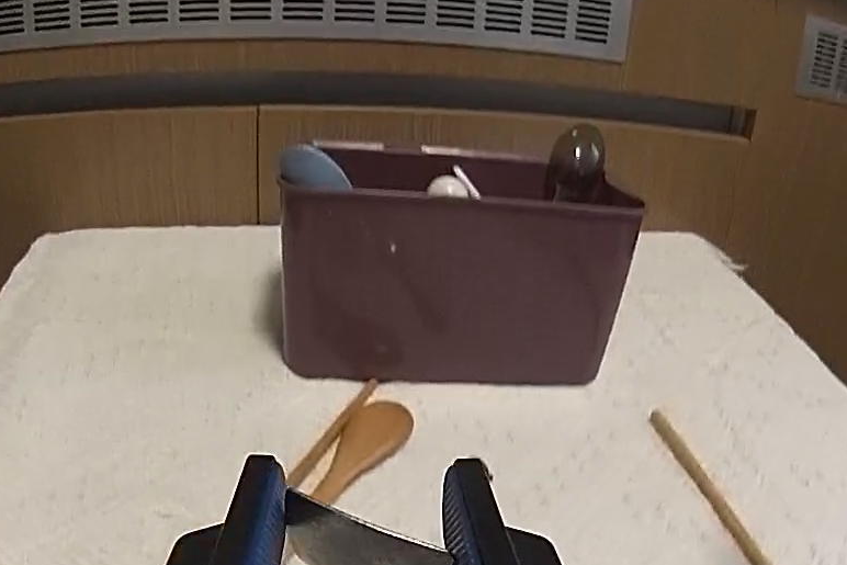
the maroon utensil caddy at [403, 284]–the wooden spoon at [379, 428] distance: 2.8 in
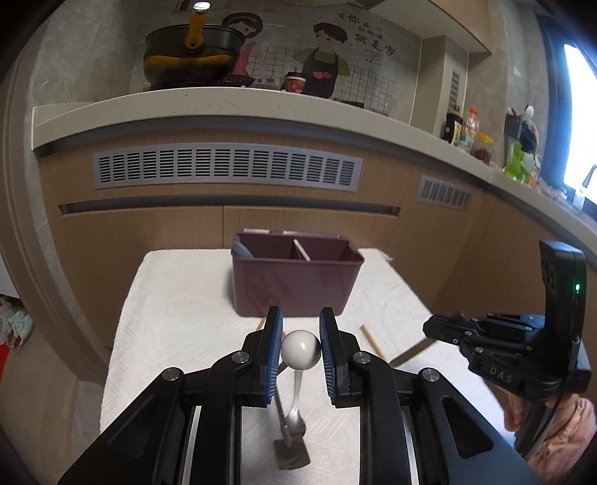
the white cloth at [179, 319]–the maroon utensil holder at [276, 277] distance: 6.5 in
